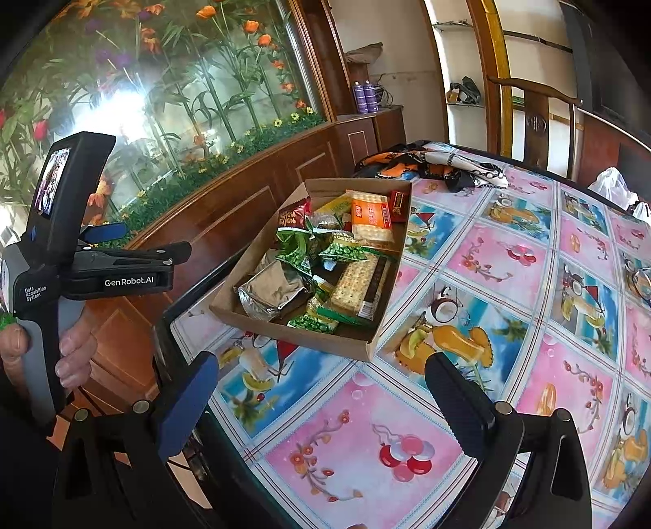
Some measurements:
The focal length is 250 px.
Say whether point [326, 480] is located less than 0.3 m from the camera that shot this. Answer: Yes
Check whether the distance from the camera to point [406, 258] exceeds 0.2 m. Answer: Yes
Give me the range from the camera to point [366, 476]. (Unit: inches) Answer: Its depth is about 6.1 in.
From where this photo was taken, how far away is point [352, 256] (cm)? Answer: That's 26.7 cm.
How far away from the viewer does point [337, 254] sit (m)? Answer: 0.265 m from the camera.
